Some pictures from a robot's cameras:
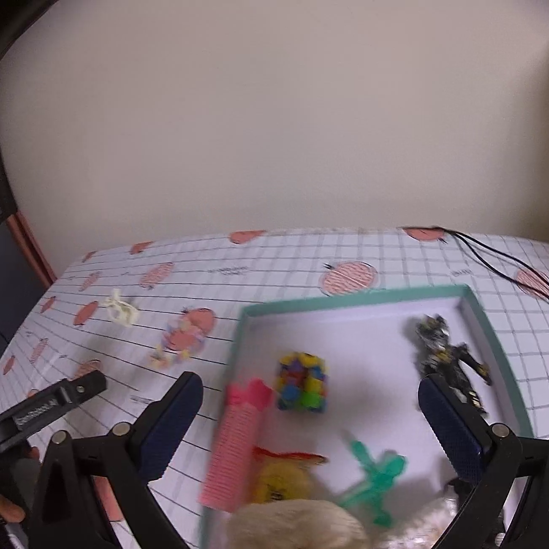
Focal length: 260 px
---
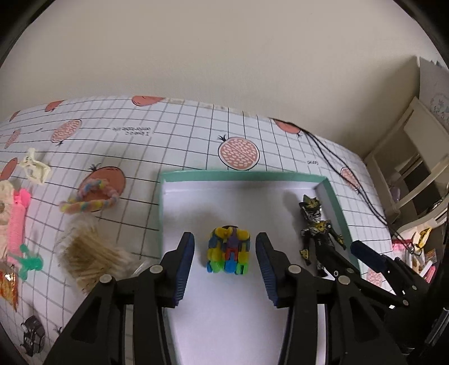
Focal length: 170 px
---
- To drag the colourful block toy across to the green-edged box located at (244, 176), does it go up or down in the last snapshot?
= up
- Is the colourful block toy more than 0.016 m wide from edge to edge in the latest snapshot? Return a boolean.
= True
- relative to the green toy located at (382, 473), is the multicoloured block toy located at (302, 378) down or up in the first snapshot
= up
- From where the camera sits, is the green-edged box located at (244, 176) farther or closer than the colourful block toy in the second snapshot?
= farther
